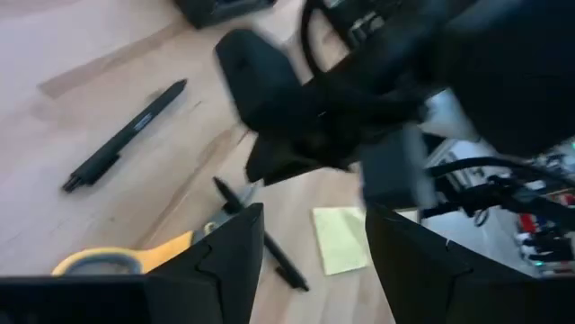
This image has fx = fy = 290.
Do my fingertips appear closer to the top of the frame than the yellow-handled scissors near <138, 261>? Yes.
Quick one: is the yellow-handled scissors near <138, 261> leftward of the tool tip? Yes
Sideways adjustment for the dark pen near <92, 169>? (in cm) Lining my fingers up with the dark pen near <92, 169> takes a sideways move of 14.1 cm left.
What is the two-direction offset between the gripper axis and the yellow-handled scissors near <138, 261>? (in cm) The in-plane displacement from the gripper axis to the yellow-handled scissors near <138, 261> amounts to 11.1 cm left and 7.1 cm down.
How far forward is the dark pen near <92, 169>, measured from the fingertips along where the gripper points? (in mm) Measured along the approach axis, the fingertips are short of the dark pen near <92, 169> by 82 mm.
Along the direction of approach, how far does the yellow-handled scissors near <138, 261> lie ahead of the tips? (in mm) Measured along the approach axis, the fingertips are short of the yellow-handled scissors near <138, 261> by 62 mm.
